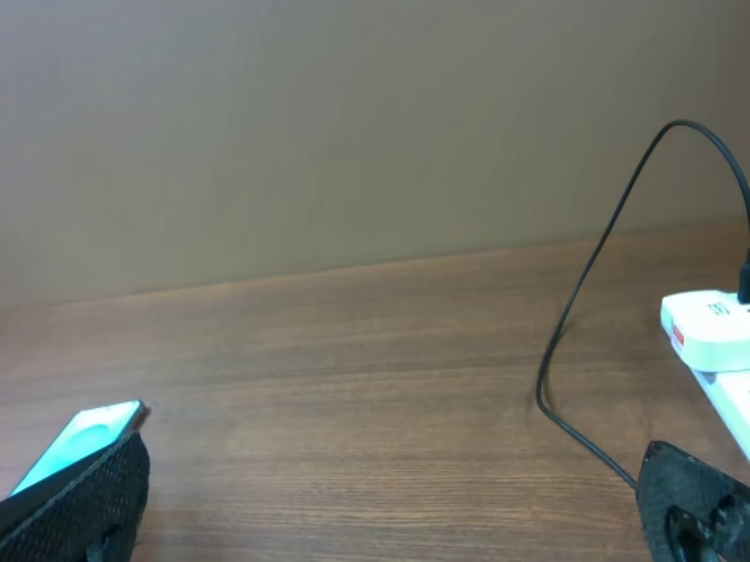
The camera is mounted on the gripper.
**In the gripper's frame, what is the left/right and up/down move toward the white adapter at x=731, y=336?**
Right: 20.6 centimetres, down: 9.0 centimetres.

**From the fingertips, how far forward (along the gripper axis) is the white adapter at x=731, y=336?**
19.6 centimetres.

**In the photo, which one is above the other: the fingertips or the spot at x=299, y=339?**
The spot at x=299, y=339.

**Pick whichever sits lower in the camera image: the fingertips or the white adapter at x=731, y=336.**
The fingertips.

